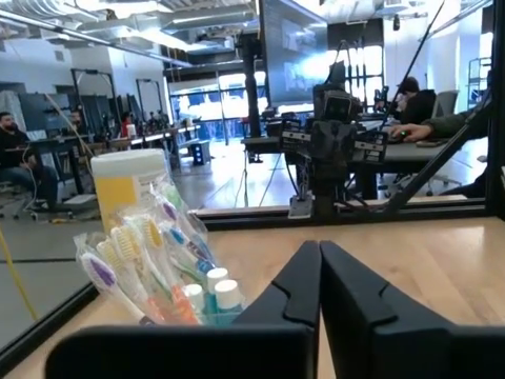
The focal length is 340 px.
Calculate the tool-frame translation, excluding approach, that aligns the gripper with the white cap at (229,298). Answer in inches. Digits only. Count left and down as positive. (+2.5, +5.9)
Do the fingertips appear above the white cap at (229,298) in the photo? yes
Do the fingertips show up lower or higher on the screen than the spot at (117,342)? higher
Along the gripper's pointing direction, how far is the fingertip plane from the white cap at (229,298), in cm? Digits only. 17.5
